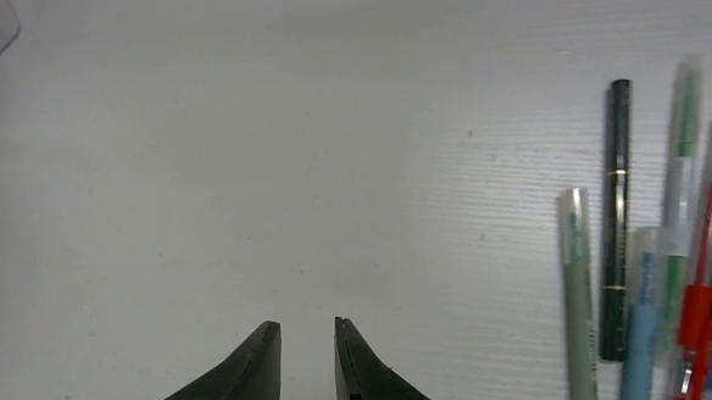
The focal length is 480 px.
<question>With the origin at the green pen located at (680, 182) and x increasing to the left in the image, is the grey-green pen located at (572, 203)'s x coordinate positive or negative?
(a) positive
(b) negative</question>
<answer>a</answer>
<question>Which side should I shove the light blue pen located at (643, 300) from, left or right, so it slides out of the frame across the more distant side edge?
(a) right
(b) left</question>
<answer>a</answer>
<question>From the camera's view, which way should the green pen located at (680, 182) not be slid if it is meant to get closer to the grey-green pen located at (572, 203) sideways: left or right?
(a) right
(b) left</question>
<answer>a</answer>
